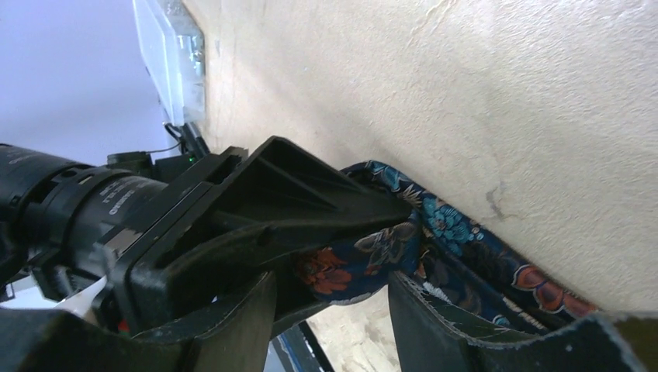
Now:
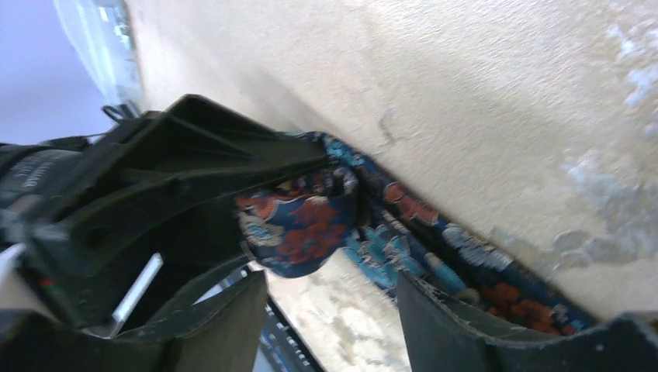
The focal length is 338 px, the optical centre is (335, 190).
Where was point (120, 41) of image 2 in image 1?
[193, 67]
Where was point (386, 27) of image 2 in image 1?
[514, 97]
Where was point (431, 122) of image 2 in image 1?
[559, 207]
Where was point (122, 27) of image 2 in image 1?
[196, 54]
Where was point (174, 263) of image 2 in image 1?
hidden
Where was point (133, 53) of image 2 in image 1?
[202, 79]
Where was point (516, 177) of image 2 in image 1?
out of view
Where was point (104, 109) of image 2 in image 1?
[166, 126]
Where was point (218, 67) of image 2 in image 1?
[294, 104]
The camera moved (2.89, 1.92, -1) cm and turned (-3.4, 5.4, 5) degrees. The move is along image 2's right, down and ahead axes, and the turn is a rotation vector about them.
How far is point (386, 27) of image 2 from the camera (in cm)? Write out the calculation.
Match in image 1: (514, 97)
Lens distortion: small
With the camera's turn undone = (514, 97) rotated by (3.4, -5.4, -5) degrees = (469, 66)
Parallax in x = 469 - 386 = 83 px
Pixels from centre = 469 - 335 = 134 px
Depth = (focal length × move right - pixels from centre × move ahead) / parallax = (338 × 2.89 - 134 × (-1)) / 83 = (976.82 - (-134)) / 83 = 1110.82 / 83 = 13.4 cm
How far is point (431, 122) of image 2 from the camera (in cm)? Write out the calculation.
Match in image 1: (559, 207)
Lens distortion: small
With the camera's turn undone = (559, 207) rotated by (3.4, -5.4, -5) degrees = (516, 169)
Parallax in x = 516 - 431 = 85 px
Pixels from centre = 516 - 335 = 181 px
Depth = (focal length × move right - pixels from centre × move ahead) / parallax = (338 × 2.89 - 181 × (-1)) / 85 = (976.82 - (-181)) / 85 = 1157.82 / 85 = 13.6 cm
